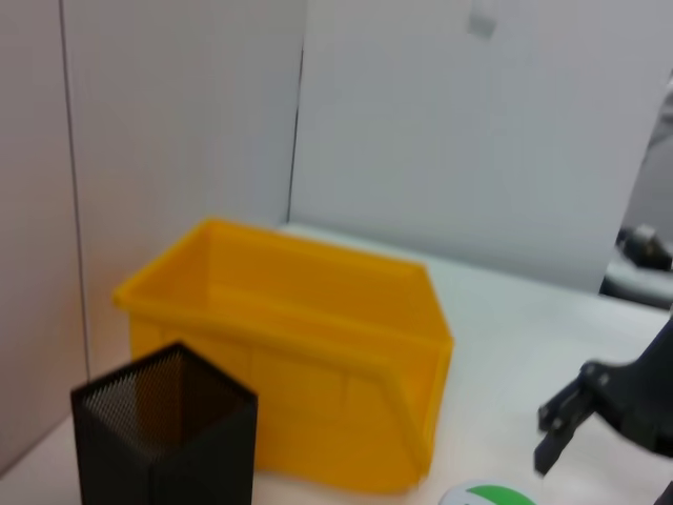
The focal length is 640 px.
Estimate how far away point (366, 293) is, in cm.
50.8
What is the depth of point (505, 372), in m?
0.557
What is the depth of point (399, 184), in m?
0.796
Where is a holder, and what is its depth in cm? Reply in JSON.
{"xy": [167, 437], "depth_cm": 39.0}
